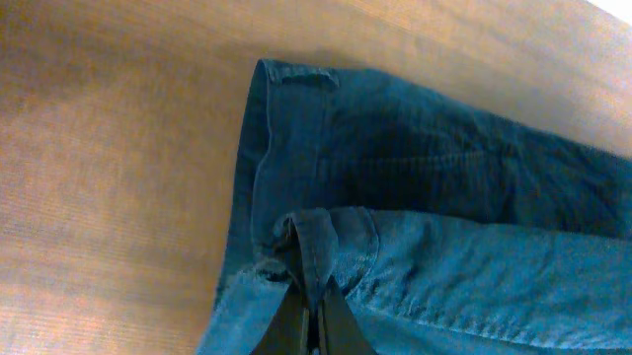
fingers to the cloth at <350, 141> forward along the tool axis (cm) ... 16.6
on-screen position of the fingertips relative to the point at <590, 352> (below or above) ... above
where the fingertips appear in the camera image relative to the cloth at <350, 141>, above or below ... below
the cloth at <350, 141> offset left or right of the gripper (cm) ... 2.6 right
